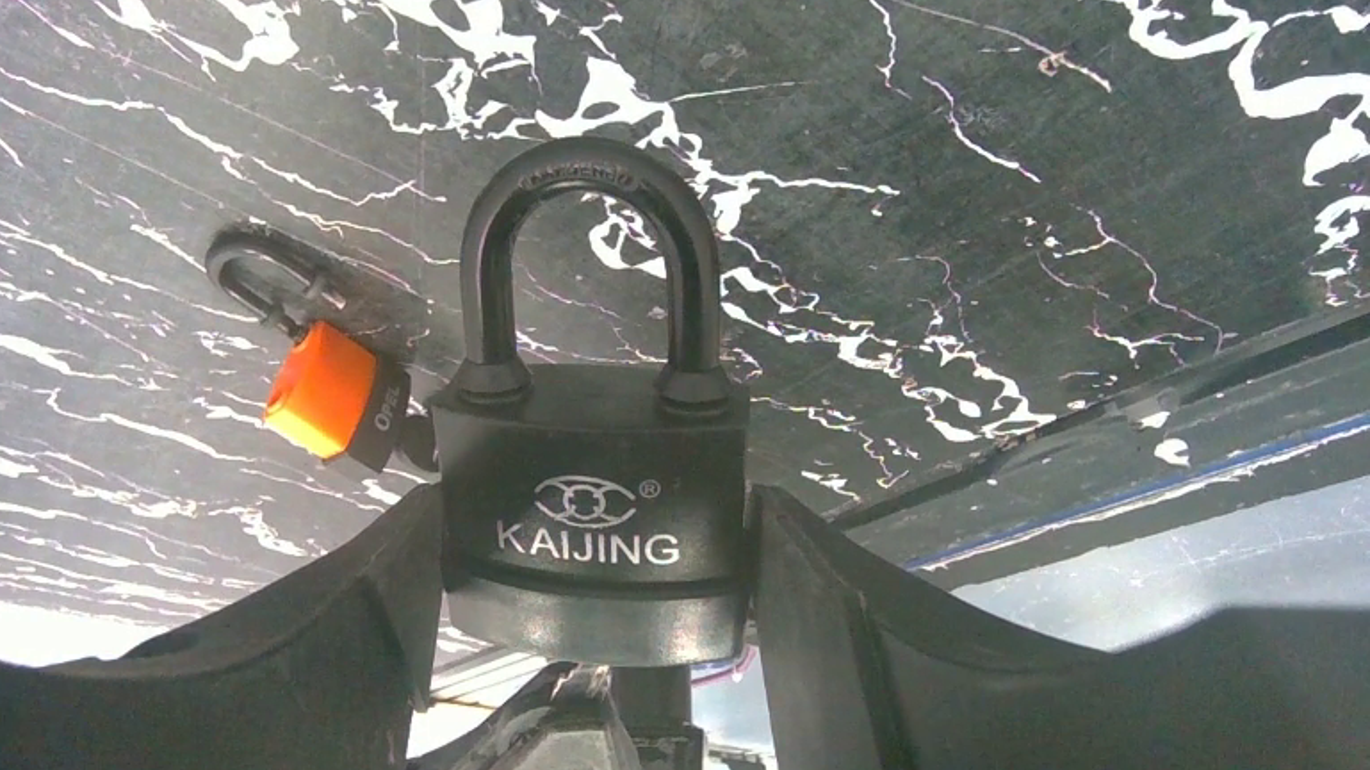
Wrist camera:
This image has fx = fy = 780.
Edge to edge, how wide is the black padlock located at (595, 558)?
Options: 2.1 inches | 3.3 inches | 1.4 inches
2.1 inches
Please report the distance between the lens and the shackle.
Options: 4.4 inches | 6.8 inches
4.4 inches
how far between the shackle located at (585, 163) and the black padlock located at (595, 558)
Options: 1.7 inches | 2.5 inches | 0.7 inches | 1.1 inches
2.5 inches
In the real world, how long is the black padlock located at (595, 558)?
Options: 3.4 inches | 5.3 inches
3.4 inches
